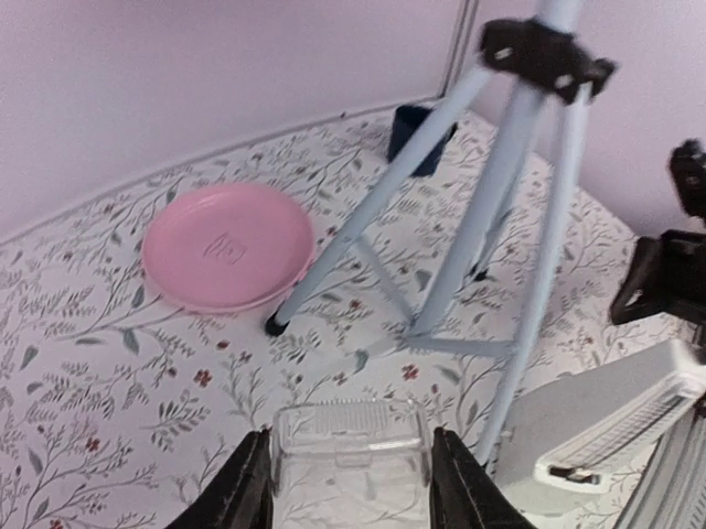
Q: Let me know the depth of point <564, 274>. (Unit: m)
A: 0.468
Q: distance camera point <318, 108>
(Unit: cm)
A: 65.7
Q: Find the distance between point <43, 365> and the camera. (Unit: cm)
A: 29.2
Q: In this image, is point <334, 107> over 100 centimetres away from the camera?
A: no
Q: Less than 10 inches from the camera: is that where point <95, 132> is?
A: no
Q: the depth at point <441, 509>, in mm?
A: 77
